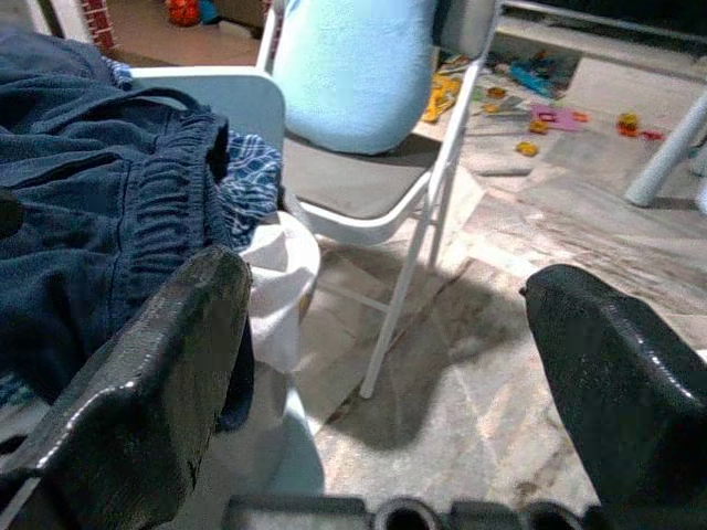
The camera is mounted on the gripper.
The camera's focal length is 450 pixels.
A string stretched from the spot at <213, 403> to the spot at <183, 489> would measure 15 millimetres.
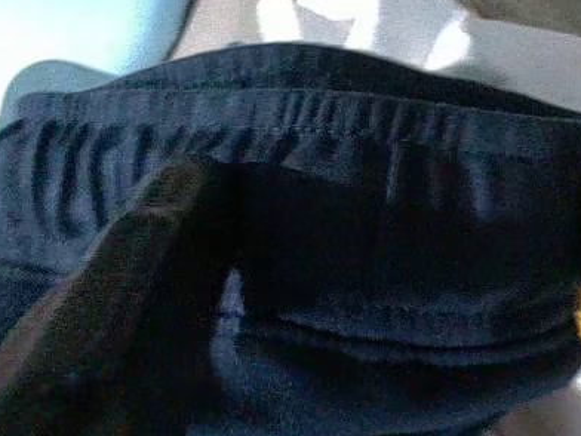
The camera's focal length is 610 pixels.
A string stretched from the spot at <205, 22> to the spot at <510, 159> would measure 594 millimetres.
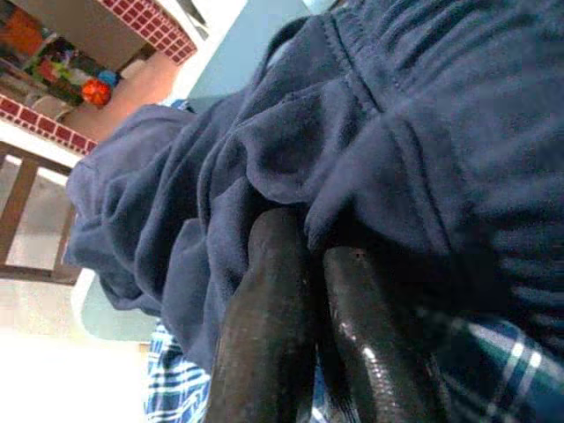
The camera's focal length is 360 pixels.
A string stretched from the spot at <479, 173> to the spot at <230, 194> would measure 67 millimetres.
